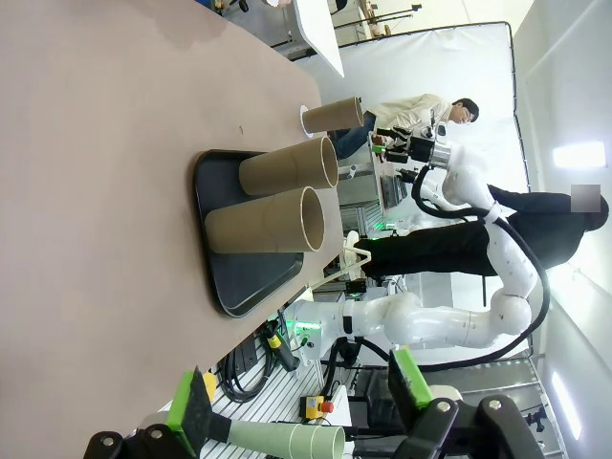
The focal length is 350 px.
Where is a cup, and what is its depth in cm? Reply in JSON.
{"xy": [302, 164], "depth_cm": 51.9}
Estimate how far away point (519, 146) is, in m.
2.681
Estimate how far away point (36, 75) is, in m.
0.227
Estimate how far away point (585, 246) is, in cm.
227.4
